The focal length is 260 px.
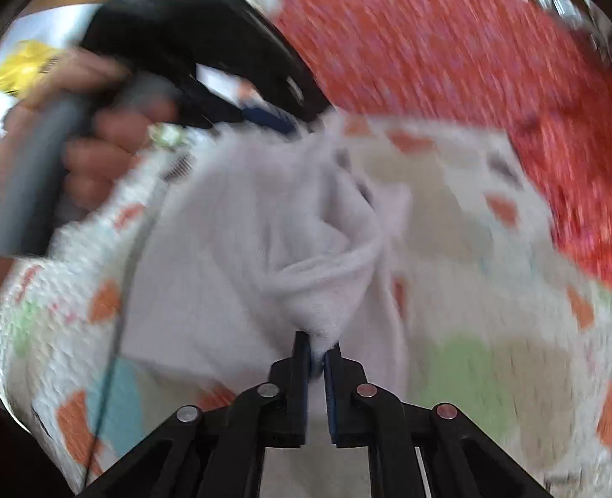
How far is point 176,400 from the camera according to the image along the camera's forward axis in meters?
0.145

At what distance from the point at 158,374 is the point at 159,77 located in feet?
0.614

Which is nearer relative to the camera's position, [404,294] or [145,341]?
[145,341]

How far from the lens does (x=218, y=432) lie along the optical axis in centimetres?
5.8

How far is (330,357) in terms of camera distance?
96 millimetres

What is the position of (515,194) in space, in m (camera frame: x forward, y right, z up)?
(0.292, 0.314, 0.091)

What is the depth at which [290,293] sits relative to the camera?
13.7 centimetres

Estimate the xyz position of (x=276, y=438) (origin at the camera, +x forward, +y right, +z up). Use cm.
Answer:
(6.0, -0.9, -5.4)

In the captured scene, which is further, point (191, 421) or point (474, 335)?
point (474, 335)

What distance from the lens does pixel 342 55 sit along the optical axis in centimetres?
41.7

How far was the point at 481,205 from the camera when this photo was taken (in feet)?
0.915

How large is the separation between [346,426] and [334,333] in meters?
0.057

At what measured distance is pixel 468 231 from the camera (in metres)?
0.253

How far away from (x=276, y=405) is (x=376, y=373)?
0.097 m

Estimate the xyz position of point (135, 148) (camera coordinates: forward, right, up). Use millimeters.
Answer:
(93, -77, 47)

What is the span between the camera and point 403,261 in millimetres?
230

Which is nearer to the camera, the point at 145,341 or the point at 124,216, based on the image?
the point at 145,341

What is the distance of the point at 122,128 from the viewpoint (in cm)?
8.3

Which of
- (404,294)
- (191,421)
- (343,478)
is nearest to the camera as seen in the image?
(191,421)

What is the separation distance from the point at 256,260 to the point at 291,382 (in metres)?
0.096

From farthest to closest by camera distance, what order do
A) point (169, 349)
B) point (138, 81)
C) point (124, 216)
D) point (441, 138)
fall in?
point (441, 138) → point (124, 216) → point (169, 349) → point (138, 81)

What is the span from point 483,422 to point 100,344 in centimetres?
33.7

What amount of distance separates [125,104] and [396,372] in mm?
210
